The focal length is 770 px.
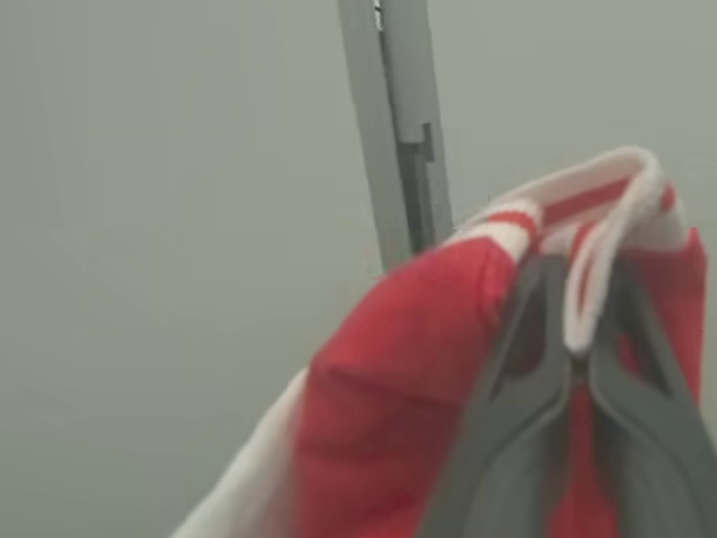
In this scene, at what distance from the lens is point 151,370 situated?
65.4 centimetres

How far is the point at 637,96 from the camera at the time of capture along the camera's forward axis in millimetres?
738

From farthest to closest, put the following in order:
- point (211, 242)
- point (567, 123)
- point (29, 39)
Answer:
1. point (567, 123)
2. point (211, 242)
3. point (29, 39)

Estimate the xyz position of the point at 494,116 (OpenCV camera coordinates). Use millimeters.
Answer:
(122, -139, 698)

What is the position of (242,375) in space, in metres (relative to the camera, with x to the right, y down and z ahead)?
(-0.088, 0.086, 0.683)

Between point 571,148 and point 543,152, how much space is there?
33 mm

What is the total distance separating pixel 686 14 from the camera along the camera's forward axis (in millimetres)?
725

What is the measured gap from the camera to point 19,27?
0.557 m

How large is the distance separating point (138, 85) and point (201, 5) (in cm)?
7.1

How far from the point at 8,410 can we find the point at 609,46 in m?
0.574

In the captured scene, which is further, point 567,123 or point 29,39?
point 567,123

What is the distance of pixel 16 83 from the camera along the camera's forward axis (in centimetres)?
56.8

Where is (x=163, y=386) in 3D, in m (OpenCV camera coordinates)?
(-0.142, 0.090, 0.661)

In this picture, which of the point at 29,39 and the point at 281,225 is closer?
the point at 29,39

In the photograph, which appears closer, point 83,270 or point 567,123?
point 83,270

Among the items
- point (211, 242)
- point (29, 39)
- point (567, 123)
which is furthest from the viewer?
point (567, 123)

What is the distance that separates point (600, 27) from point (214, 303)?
0.423 metres

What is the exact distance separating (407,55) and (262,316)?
24.5 cm

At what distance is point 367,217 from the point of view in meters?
0.684

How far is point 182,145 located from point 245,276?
11.4 centimetres

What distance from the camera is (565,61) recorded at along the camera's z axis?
70.1 centimetres

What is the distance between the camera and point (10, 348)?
615mm

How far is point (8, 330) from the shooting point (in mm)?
611
